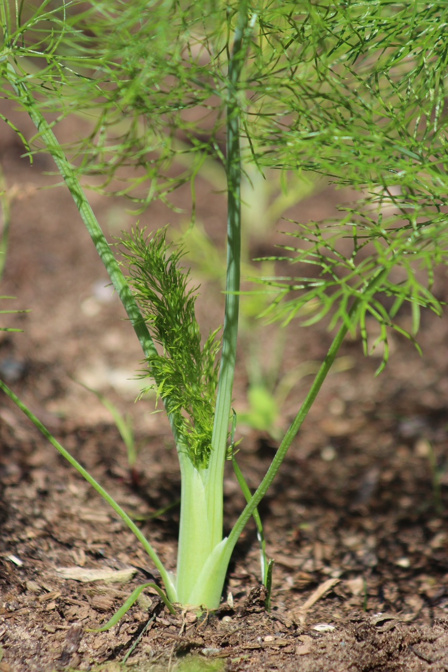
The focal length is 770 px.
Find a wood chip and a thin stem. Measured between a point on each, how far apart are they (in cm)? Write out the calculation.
Wood chip: at (97, 575), depth ≈ 35.0 cm
Thin stem: at (91, 227), depth ≈ 30.8 cm
Difference across the image ≈ 15.2 cm
Depth difference = 35.0 - 30.8 = 4.2 cm
Total distance = √(difference across the image² + depth difference²) = √(15.2² + 4.2²) = 15.8 cm
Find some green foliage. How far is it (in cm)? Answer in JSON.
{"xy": [175, 339], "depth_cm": 32.2}
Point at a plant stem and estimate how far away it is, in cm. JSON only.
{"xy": [299, 416], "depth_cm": 30.1}
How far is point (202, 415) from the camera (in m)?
0.326
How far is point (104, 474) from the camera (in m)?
0.444
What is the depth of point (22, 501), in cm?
39.6
